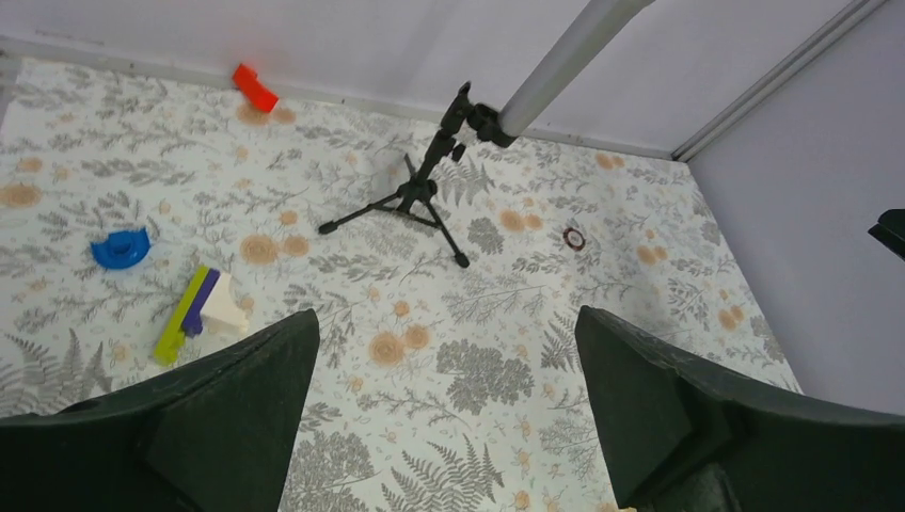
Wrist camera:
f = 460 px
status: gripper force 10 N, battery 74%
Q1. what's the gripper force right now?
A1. 10 N

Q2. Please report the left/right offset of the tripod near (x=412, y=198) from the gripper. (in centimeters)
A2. left by 5.2 cm

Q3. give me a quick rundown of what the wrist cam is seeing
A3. A white surface with a floral and fern print, with a few small colored pieces scattered on the left and a red one near the back edge. A small black tripod stands toward the back, with a pale tube above it on the right. Two dark gripper fingers come in from the bottom of the view.

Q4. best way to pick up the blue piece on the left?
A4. Grip it gently by its sides.

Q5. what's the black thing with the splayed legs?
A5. It's a small tripod.

